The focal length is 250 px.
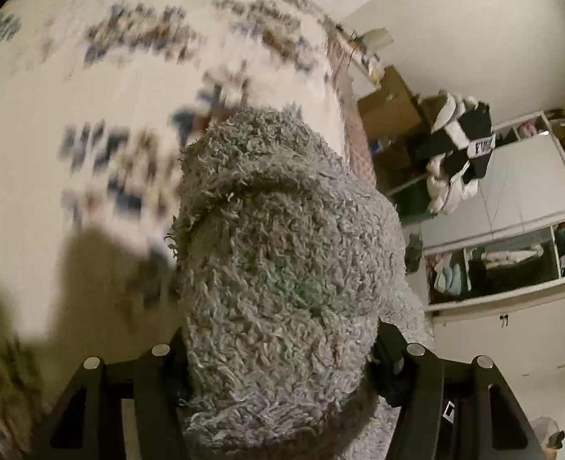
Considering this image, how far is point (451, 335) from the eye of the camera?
2.061 metres

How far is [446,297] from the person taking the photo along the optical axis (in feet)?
6.389

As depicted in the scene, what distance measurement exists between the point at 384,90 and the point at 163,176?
1716mm

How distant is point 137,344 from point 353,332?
21.1 centimetres

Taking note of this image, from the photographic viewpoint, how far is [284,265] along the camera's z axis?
0.247 ft

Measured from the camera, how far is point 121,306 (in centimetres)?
19.4

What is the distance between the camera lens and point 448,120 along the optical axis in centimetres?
126.7

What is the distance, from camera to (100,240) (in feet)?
0.647

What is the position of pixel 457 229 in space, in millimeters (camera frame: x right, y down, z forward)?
(1648, -12, 1943)

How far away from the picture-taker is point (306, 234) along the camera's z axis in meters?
0.078

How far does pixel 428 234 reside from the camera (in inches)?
85.50

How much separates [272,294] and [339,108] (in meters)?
0.686

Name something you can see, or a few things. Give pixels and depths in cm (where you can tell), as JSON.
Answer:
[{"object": "fluffy grey pants", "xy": [284, 241], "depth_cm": 7.7}, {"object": "white wardrobe", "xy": [510, 241]}, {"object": "cream floral blanket", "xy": [78, 97]}]

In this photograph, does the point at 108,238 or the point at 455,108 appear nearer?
the point at 108,238

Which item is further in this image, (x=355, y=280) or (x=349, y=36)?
(x=349, y=36)

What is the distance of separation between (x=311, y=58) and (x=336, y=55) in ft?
1.004

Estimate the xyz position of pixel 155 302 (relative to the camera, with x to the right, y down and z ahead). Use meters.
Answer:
(-0.126, 0.072, 0.218)

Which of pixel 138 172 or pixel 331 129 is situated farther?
pixel 331 129
